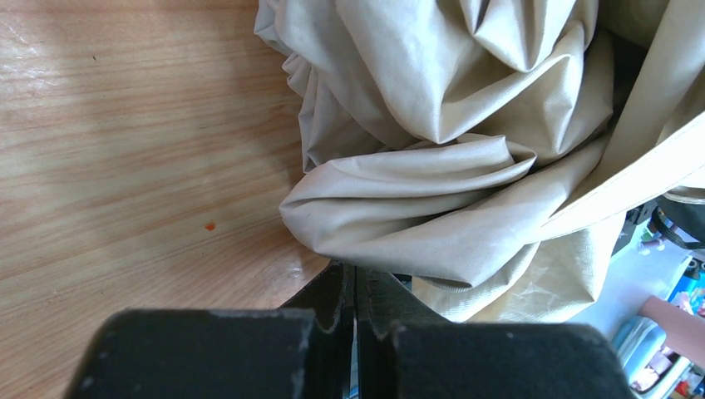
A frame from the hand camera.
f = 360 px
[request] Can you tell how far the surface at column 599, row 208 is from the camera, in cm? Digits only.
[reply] 9.1
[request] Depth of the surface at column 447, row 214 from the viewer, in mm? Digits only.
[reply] 88
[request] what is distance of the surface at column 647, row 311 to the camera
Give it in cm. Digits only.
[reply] 59.4
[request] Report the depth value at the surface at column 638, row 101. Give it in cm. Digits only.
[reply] 8.2
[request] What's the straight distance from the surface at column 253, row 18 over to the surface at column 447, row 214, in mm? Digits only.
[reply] 73
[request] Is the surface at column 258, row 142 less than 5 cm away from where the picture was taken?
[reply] no
